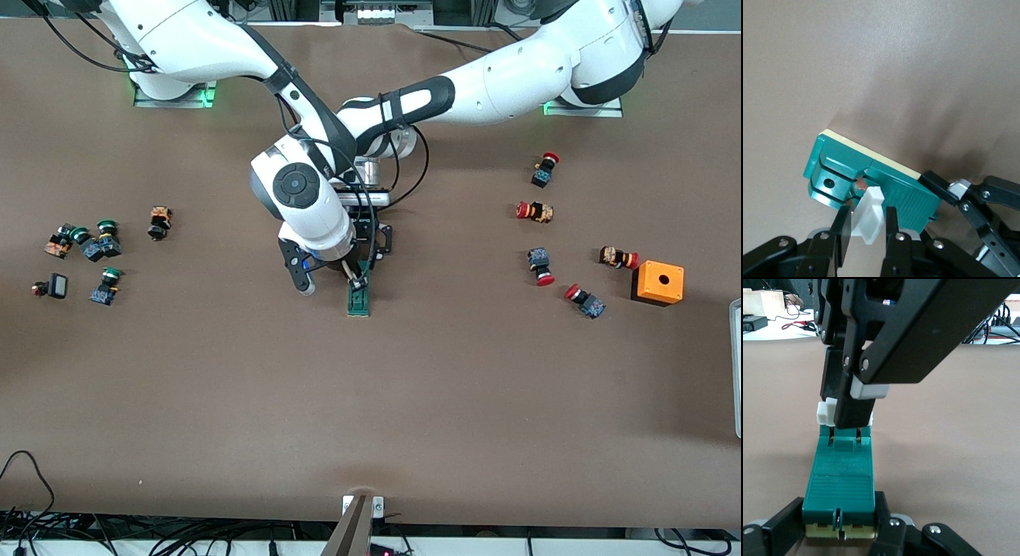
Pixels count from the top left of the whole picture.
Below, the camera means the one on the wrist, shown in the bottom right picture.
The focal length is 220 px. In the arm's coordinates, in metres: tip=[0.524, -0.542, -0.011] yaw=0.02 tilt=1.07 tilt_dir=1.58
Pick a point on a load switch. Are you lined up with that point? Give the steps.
Load switch: at (839, 481)
Going straight down, the gripper lands at: (839, 504)
Offset right in the image ≈ 0.002 m
Offset up in the image ≈ -0.006 m, ignoring height (the point only appears above the landing spot because of the viewpoint)
Image right, in the arm's axes = (cos(yaw), sin(yaw)) = (cos(0.02), sin(0.02)) = (1.000, 0.020)
Image up, in the arm's axes = (-sin(yaw), cos(yaw)) = (-0.020, 1.000)
Move = offset right * image right + offset up * image up = 0.002 * (1.000, 0.020) + (-0.006) * (-0.020, 1.000) = (0.002, -0.006) m
New position = tip + move = (0.524, -0.542) + (0.002, -0.006) = (0.526, -0.548) m
Length of the move = sqrt(0.002^2 + (-0.006)^2) = 0.006 m
Lined up (within 0.02 m)? 0.006 < 0.02, so yes
